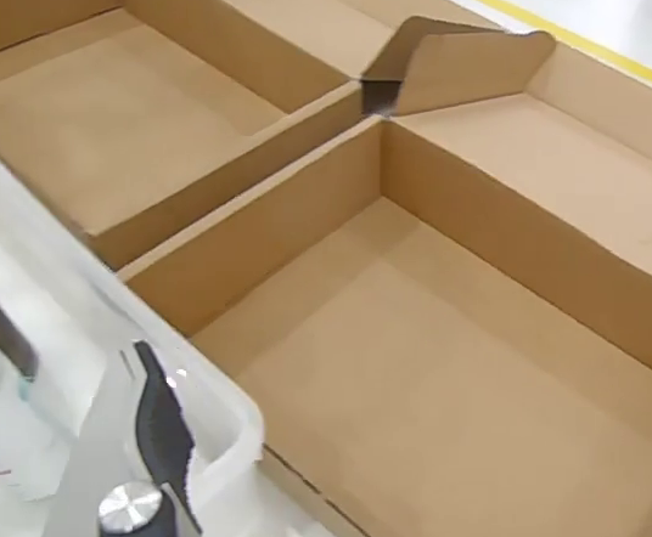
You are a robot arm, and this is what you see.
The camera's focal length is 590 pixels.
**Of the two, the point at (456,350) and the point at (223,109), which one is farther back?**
The point at (223,109)

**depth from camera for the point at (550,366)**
Around 34.6 centimeters

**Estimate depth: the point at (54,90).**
Around 54.2 centimeters

